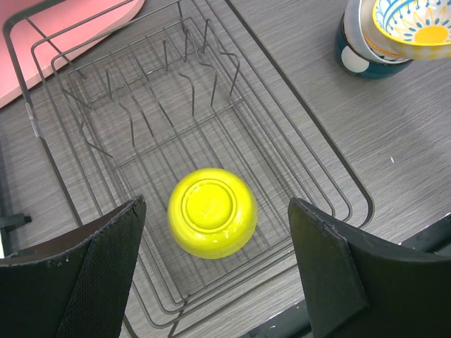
1. Can you tell whether the yellow bowl at (212, 208) is broader than 20 centimeters?
No.
